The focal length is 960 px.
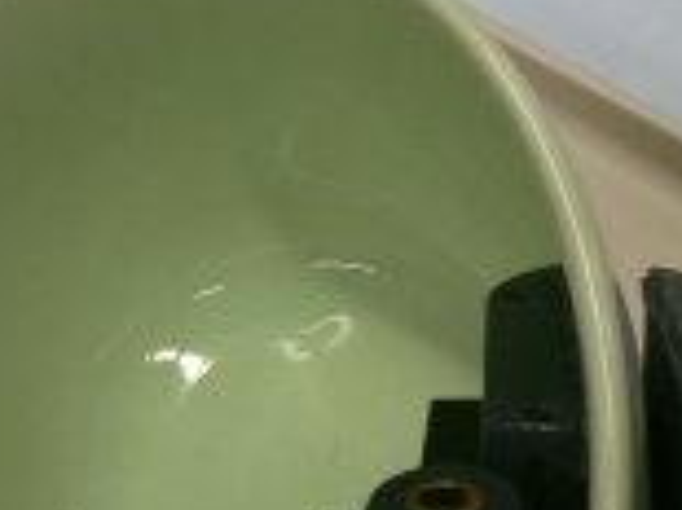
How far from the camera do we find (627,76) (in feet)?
0.70

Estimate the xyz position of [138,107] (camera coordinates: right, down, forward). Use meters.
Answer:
(-0.024, -0.018, 0.125)

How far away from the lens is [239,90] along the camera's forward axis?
123 mm

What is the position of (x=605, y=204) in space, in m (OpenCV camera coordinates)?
(0.056, -0.011, 0.197)

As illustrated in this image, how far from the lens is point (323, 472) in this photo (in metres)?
0.14

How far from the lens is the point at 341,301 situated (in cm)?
14.1

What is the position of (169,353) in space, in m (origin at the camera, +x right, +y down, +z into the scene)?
(-0.024, 0.015, 0.146)

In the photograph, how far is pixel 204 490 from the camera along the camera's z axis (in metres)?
0.14

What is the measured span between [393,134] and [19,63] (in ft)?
0.14

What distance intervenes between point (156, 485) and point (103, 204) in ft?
0.14

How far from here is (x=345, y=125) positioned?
11.9 cm

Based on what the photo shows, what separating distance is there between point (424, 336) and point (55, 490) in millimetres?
56

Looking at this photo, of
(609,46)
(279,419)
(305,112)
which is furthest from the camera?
(609,46)

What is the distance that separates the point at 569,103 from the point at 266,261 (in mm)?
96

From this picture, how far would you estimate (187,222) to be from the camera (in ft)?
0.45

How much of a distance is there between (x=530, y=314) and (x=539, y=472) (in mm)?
19

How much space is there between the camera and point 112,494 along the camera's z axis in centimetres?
14.6

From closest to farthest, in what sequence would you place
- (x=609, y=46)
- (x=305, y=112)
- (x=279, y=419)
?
(x=305, y=112), (x=279, y=419), (x=609, y=46)

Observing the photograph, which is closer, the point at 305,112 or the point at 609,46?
the point at 305,112

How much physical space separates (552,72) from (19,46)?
0.12 metres

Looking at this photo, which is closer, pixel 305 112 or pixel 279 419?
pixel 305 112

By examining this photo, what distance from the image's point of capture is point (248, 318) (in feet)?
0.47
